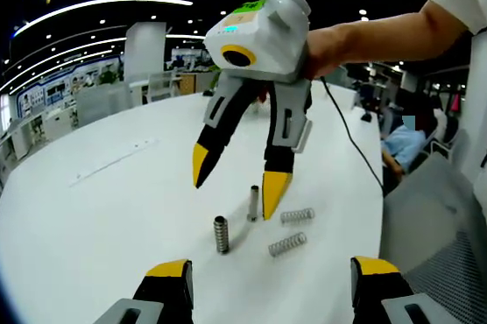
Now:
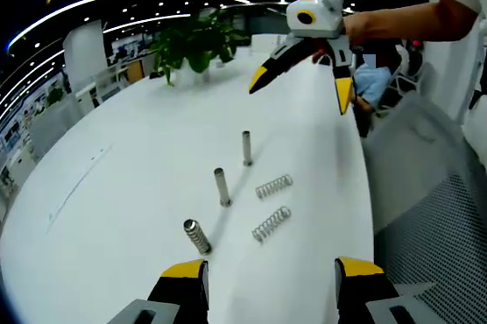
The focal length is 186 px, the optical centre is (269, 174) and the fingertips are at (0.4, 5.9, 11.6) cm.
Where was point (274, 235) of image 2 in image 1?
[287, 254]
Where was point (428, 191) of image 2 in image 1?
[435, 247]
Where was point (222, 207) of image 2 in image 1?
[247, 220]
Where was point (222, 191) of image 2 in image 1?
[252, 206]
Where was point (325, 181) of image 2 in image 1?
[343, 222]
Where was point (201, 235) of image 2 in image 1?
[226, 234]
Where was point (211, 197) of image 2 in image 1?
[242, 208]
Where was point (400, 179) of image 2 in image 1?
[411, 234]
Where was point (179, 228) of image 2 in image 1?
[204, 227]
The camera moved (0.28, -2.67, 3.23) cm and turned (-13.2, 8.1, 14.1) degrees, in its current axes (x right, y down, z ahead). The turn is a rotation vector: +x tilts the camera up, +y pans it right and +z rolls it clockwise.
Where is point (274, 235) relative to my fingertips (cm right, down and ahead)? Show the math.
Same point in image 1: (287, 254)
Lens distortion: too large to triangulate
Estimated depth ≈ 21.5 cm
Right of the camera ≈ 0.6 cm
Down from the camera ≈ 7.3 cm
From the fingertips = (right, down, depth) − fingertips = (0.6, 7.3, 21.5) − (0.4, 5.9, 11.6) = (0.2, 1.4, 9.9) cm
Would the fingertips close on that exact spot? no
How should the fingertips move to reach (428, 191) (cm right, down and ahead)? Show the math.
Same point in image 1: (435, 247)
Lens distortion: too large to triangulate
Estimated depth ≈ 19.1 cm
Right of the camera ≈ 22.7 cm
Down from the camera ≈ 2.4 cm
From the fingertips = (right, down, depth) − fingertips = (22.7, 2.4, 19.1) − (0.4, 5.9, 11.6) = (22.3, -3.5, 7.5) cm
Would the fingertips close on that exact spot? no
